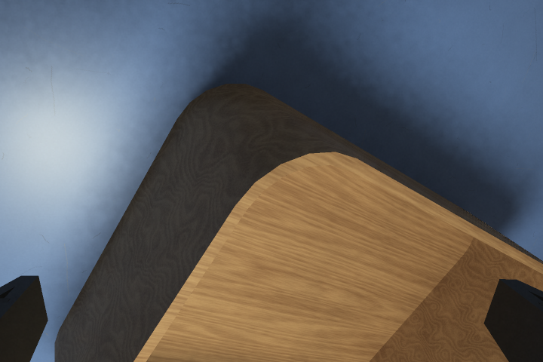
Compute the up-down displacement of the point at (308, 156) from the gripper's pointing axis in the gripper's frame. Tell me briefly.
Estimate: 2.0cm up.
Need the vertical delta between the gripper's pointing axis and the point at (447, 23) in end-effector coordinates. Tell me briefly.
Should be 5.3cm up.
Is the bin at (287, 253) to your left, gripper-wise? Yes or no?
no
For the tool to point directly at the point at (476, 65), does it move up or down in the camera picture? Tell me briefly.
Up, in its own frame.
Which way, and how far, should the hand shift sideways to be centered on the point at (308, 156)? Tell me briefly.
Close to 1.6cm right.
